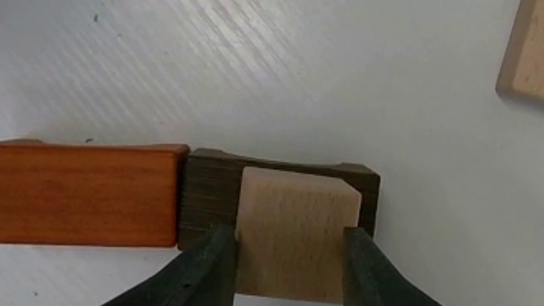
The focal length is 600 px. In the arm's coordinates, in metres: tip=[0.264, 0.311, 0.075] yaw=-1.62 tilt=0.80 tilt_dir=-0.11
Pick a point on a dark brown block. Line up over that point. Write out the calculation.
Dark brown block: pixel (214, 171)
Spot straight below the gripper: (286, 239)
Error right in the image ≈ -0.022 m
Error up in the image ≈ 0.014 m
Image right, in the arm's axes = (cos(yaw), sin(yaw)) = (cos(-1.62), sin(-1.62)) = (-0.049, -0.999)
Image up, in the arm's axes = (-sin(yaw), cos(yaw)) = (0.999, -0.049)
Move = error right * image right + error up * image up = -0.022 * (-0.049, -0.999) + 0.014 * (0.999, -0.049) = (0.015, 0.021) m
Goal = tip + move = (0.264, 0.311) + (0.015, 0.021) = (0.279, 0.332) m
Length of the move = sqrt(0.015^2 + 0.021^2) = 0.026 m
Lined up to begin with (within 0.02 m)? 0.026 >= 0.02, so no
